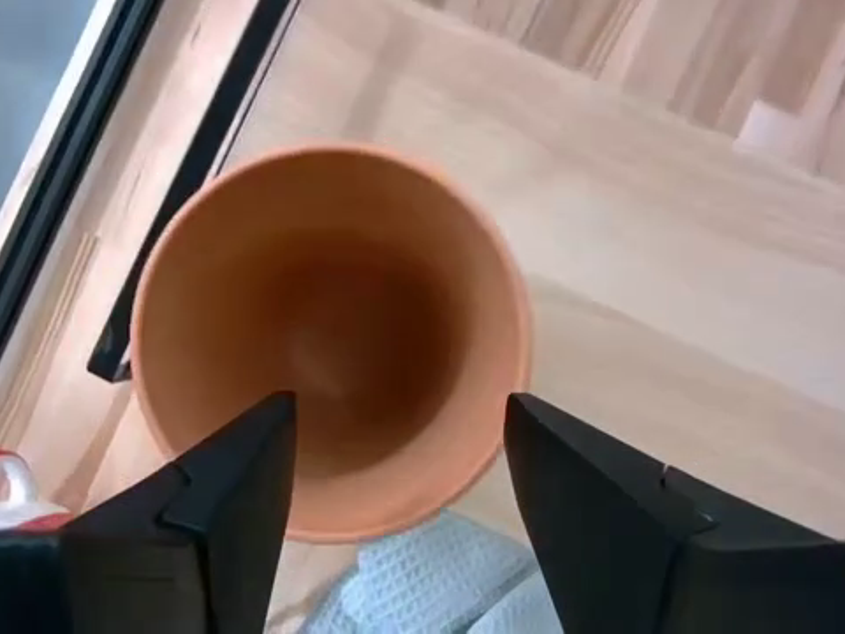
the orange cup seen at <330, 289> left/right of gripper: left
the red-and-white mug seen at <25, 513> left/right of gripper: left
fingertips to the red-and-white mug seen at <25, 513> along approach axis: 17.5 centimeters
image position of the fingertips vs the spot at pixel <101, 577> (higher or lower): higher
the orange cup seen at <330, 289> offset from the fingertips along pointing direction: 8.2 centimeters
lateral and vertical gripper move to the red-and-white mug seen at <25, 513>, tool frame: 20.6 centimeters to the left, then 16.3 centimeters down
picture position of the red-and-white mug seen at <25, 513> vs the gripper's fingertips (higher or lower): lower
